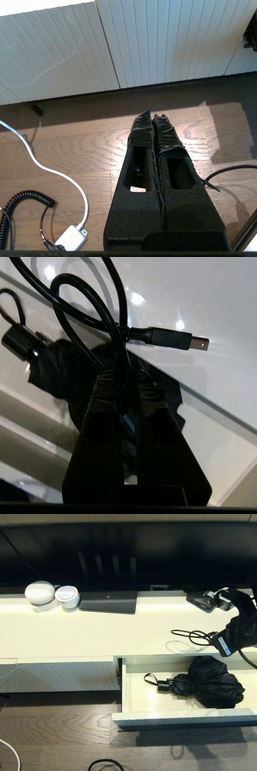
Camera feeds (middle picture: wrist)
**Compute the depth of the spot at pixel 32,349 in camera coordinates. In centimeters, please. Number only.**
28.1

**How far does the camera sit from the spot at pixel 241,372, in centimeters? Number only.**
22.4

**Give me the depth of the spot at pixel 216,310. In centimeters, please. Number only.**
20.7

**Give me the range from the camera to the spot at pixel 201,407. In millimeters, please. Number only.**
370

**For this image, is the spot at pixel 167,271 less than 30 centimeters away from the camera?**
yes

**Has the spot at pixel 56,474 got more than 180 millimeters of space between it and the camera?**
yes

